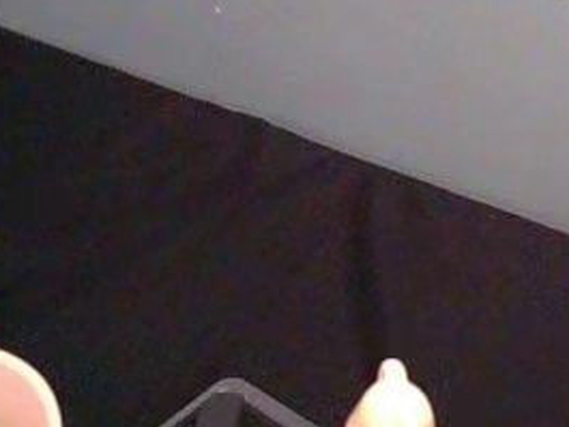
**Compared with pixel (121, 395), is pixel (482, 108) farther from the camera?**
yes

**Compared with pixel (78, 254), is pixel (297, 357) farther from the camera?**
no

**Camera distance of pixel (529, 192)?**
47.7 centimeters

